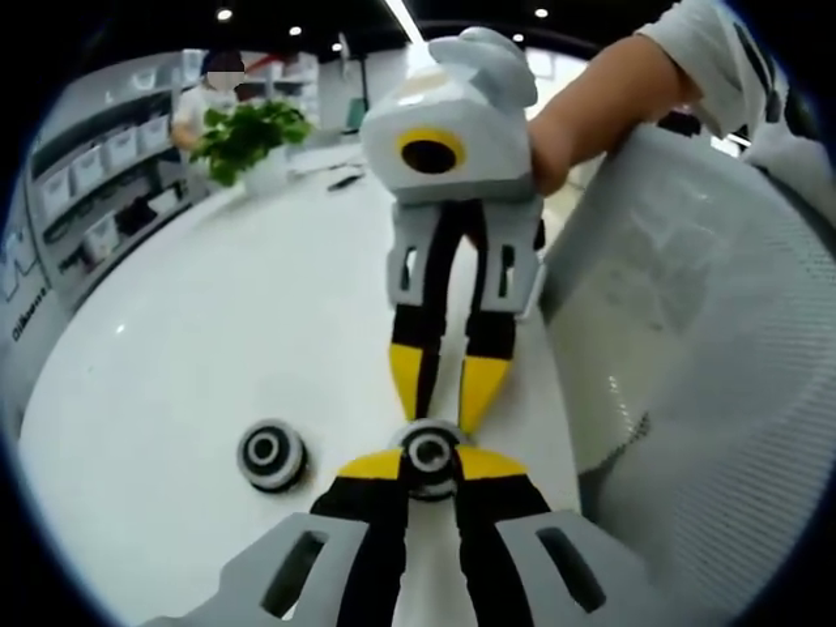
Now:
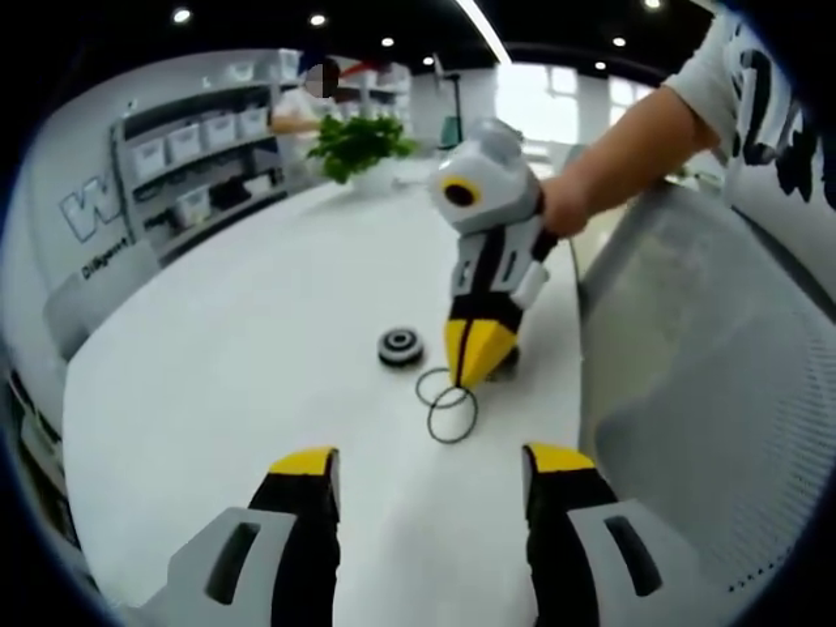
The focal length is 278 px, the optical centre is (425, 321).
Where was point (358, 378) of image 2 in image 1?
[231, 506]
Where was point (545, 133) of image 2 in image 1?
hidden
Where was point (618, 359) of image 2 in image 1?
[618, 401]
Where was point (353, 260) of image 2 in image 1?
[225, 289]
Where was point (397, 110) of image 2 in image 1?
[303, 100]
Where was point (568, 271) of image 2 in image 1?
hidden
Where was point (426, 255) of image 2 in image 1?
[314, 266]
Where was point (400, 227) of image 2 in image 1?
[287, 230]
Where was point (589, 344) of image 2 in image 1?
[565, 371]
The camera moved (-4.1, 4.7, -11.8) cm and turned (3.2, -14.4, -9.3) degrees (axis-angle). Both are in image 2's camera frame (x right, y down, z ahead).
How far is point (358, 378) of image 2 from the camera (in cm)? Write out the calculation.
Same point in image 1: (231, 506)
Lens distortion: too large to triangulate
Depth ≈ 24.6 cm
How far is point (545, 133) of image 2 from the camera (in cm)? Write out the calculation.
Same point in image 1: hidden, so can't triangulate
Depth ≈ 353.2 cm
